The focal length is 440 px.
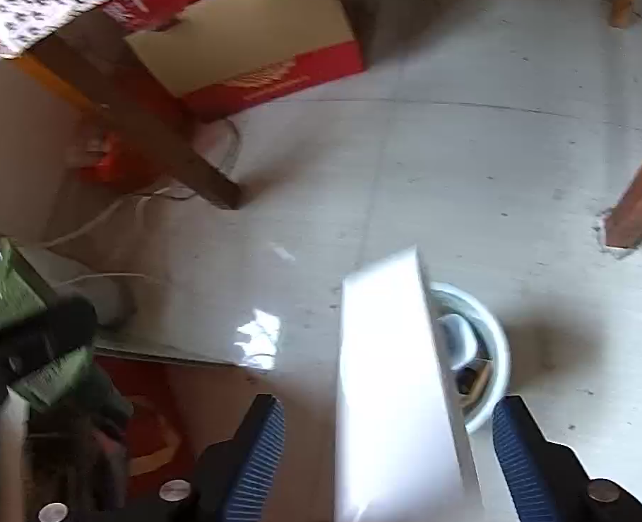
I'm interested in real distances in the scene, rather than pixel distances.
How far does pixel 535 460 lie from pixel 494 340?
39.1 centimetres

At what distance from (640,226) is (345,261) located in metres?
0.45

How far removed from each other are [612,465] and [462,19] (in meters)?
0.87

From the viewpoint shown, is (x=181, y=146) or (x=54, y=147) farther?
(x=54, y=147)

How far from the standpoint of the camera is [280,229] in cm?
76.4

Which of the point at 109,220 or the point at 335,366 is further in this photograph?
the point at 109,220

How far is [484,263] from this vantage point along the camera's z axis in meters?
0.63

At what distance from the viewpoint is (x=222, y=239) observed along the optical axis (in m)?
0.80

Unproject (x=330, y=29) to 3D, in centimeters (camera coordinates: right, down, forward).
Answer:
(0.4, -40.6, 68.7)

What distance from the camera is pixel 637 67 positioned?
0.62 meters

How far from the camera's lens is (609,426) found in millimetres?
493

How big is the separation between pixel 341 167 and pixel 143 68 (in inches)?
18.26

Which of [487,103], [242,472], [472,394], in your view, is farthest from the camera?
[487,103]

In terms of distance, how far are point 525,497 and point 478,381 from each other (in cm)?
46.7

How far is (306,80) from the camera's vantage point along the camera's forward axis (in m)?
0.81

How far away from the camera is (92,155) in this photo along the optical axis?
77.1cm

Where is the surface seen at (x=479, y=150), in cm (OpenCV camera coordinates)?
(26.0, -19.1, 68.2)

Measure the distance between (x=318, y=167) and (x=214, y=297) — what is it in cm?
29.9

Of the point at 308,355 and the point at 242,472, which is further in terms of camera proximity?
the point at 308,355

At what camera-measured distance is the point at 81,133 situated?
0.82 metres

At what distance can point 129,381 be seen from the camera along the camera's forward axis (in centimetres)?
62.2

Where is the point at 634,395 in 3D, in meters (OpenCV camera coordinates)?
(0.454, 0.191, 0.492)

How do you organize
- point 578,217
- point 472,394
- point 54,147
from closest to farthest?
point 472,394 < point 578,217 < point 54,147
